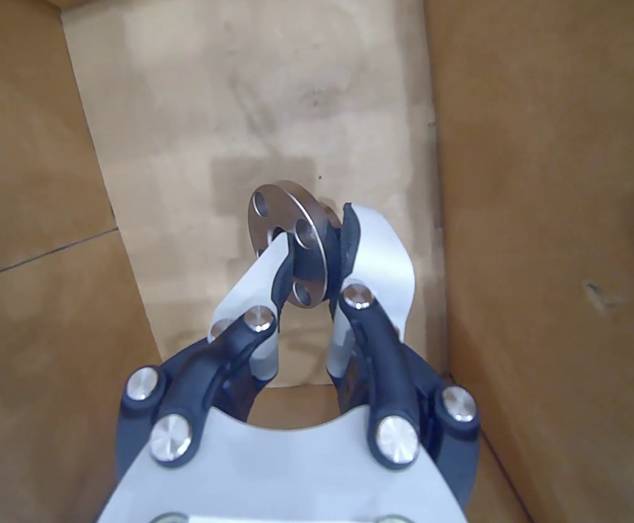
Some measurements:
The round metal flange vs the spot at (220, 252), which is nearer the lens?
the round metal flange
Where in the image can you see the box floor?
(258, 76)
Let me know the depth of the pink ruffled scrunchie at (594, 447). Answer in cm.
not visible
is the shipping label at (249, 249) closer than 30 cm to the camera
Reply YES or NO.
not found
